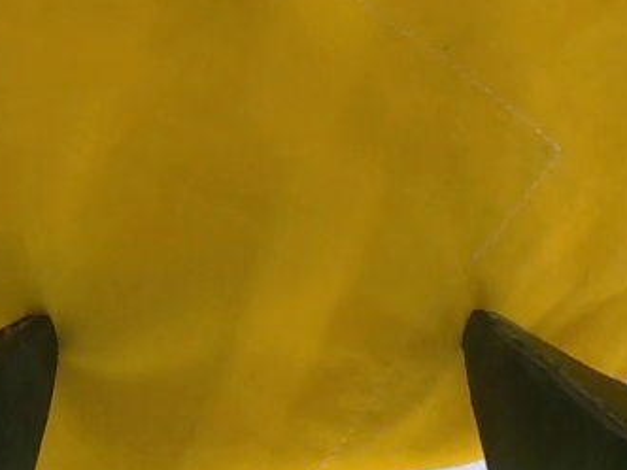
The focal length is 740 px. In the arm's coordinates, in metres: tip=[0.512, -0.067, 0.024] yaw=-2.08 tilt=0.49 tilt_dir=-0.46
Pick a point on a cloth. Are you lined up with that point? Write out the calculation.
Cloth: at (254, 82)
Where the gripper would land: (257, 330)
Offset right in the image: about 0.000 m
Offset up in the image: about 0.051 m
Image right, in the arm's axes = (cos(yaw), sin(yaw)) = (cos(-2.08), sin(-2.08)) = (-0.487, -0.873)
Image up, in the arm's axes = (-sin(yaw), cos(yaw)) = (0.873, -0.487)
Move = offset right * image right + offset up * image up = 0.000 * (-0.487, -0.873) + 0.051 * (0.873, -0.487) = (0.045, -0.025) m
New position = tip + move = (0.512, -0.067) + (0.045, -0.025) = (0.557, -0.092) m
Distance to move = sqrt(0.045^2 + (-0.025)^2) = 0.051 m
Lined up (within 0.02 m)? 0.051 >= 0.02, so no
